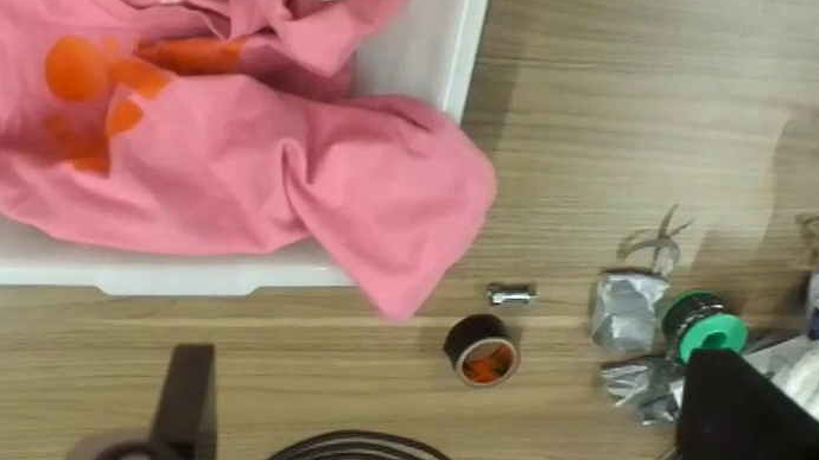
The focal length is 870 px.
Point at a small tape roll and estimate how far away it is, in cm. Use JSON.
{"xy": [481, 349], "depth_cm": 60.8}
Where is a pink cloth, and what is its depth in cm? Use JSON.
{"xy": [170, 135], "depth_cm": 44.0}
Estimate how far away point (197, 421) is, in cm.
12.9
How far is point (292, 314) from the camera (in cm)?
59.8
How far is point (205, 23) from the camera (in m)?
0.460
